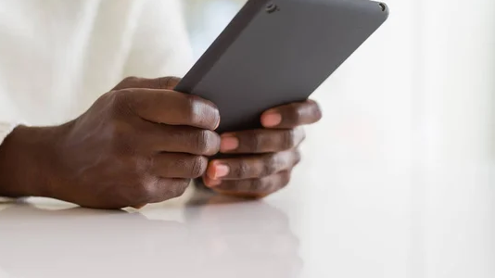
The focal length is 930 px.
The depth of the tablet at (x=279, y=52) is 65.7 centimeters.
